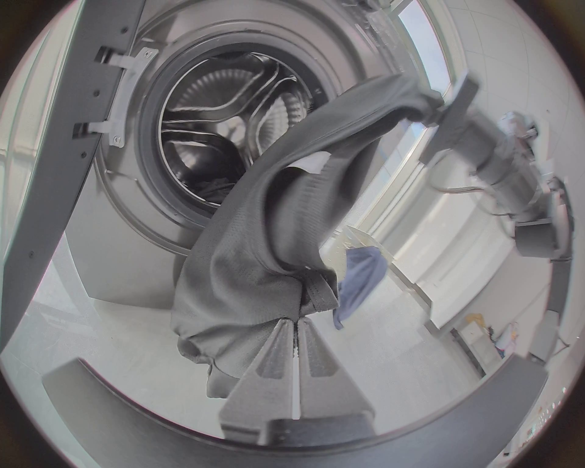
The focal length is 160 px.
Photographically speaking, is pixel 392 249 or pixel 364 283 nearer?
pixel 364 283

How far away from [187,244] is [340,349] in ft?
2.140

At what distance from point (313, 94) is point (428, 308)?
2.534 meters

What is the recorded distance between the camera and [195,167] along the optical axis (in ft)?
1.384

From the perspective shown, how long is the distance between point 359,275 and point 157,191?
607 mm

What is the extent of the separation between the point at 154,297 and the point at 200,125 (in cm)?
46.3

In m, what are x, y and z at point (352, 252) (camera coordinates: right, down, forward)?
(0.230, 0.070, 0.579)

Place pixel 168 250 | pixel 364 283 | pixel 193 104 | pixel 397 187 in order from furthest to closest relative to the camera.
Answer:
pixel 397 187 > pixel 364 283 > pixel 193 104 > pixel 168 250

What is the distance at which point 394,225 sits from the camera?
195.0 cm

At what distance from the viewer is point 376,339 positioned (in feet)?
2.277

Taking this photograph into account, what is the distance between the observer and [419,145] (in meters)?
1.418

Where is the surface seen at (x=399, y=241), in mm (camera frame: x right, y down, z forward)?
(1524, 102, 1981)

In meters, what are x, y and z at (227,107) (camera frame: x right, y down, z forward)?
(-0.178, -0.349, 0.342)

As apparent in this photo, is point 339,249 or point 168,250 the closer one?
point 168,250

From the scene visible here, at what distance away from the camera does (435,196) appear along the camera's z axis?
1.632 m

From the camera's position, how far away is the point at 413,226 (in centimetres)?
185.2

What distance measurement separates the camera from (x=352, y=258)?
1.874 ft

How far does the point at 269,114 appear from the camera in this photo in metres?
0.407

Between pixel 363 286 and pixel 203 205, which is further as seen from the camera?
pixel 363 286

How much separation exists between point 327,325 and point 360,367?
0.748 ft

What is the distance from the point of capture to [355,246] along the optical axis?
61.1cm

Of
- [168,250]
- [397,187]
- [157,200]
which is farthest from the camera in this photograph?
[397,187]

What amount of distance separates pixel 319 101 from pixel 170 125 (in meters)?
0.402
